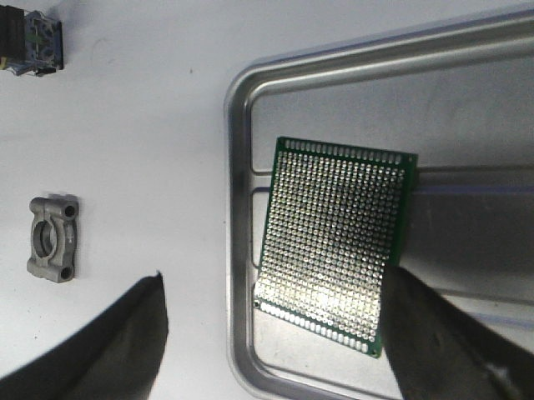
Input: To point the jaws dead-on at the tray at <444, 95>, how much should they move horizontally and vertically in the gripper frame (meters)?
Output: Shift 0.060 m to the right and 0.051 m up.
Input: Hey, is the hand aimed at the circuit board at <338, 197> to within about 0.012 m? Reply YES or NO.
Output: NO
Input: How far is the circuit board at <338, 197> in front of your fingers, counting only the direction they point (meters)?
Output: The circuit board at <338, 197> is 0.059 m ahead.
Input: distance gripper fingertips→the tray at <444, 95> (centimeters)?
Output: About 9.5 cm straight-line.
